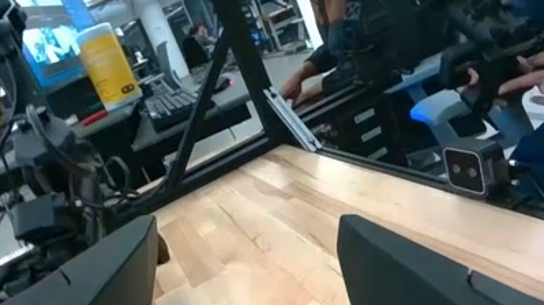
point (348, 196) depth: 21.8 in
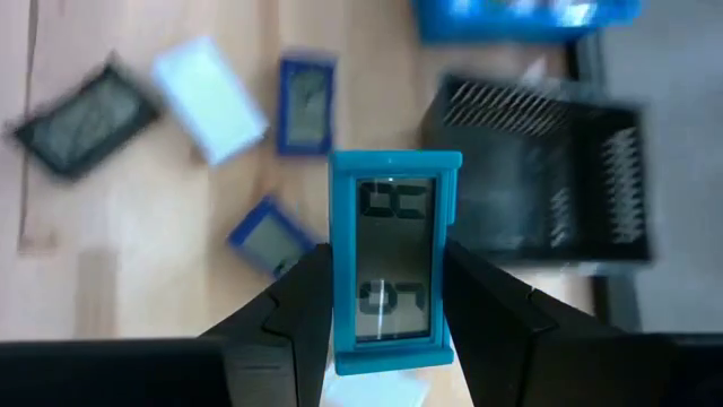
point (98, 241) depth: 7.6 in
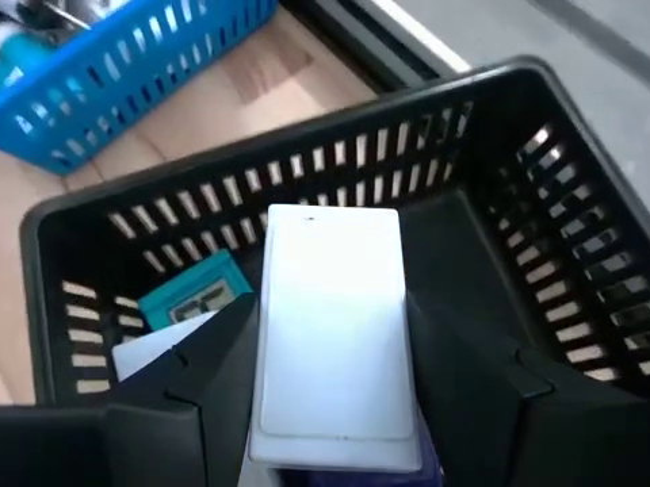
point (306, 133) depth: 4.8 in
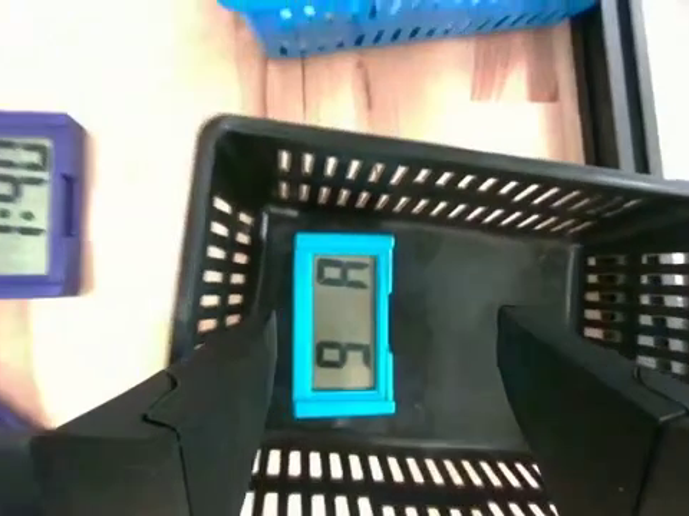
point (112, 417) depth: 2.4 in
